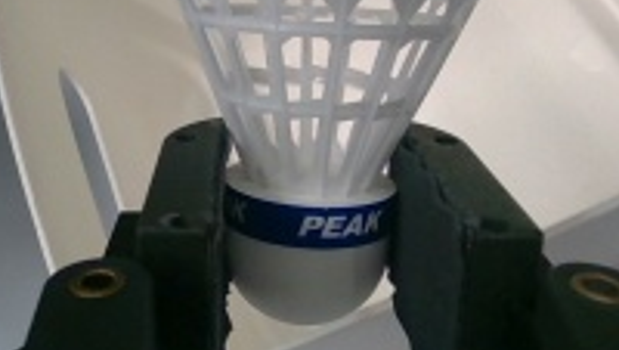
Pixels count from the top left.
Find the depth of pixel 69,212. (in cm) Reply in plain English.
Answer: From where the picture was taken, pixel 69,212 is about 18.1 cm away.
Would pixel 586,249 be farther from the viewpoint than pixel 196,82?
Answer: no
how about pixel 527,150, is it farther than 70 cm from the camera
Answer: no
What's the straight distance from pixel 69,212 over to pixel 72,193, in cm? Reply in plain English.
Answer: Pixel 72,193 lies at a distance from pixel 69,212 of about 0.9 cm.
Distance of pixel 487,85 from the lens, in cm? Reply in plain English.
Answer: The camera sees pixel 487,85 at a depth of 31.8 cm.
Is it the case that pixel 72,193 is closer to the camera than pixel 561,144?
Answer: yes
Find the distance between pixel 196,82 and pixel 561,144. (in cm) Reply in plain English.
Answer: The Euclidean distance from pixel 196,82 to pixel 561,144 measures 17.1 cm.
